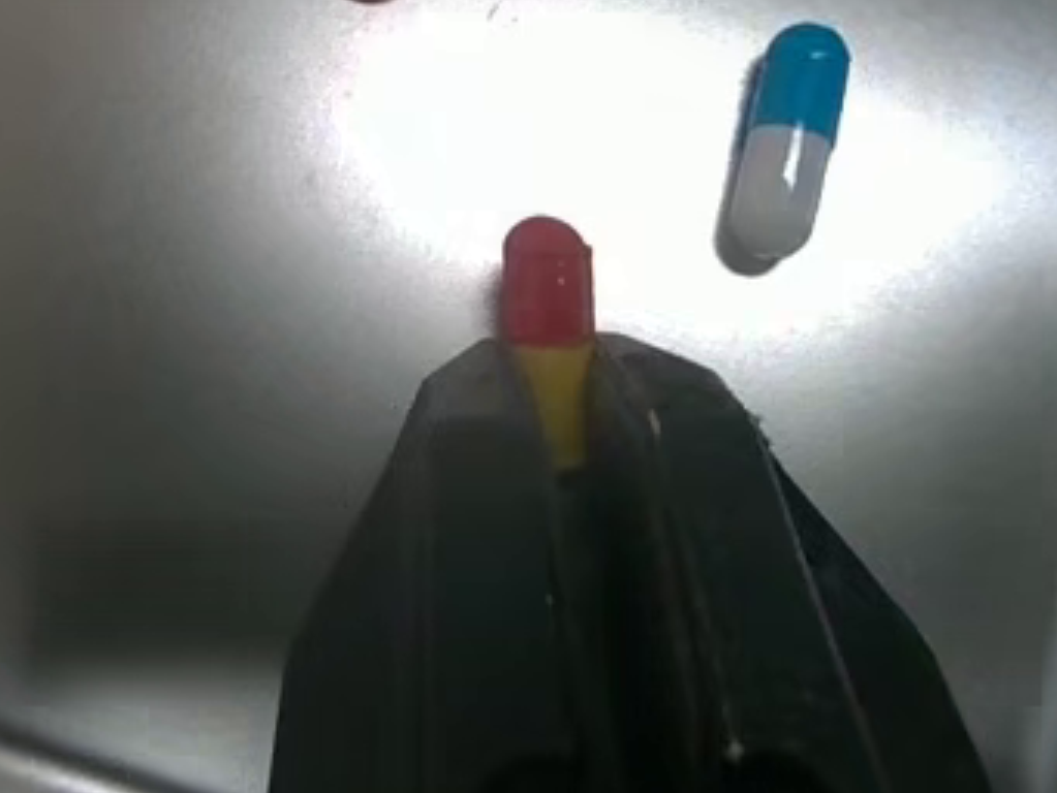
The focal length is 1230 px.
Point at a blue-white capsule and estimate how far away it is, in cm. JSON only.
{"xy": [801, 82], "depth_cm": 10.7}
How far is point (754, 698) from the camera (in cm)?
6.1
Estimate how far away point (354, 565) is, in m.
0.077
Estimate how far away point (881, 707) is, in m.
0.063
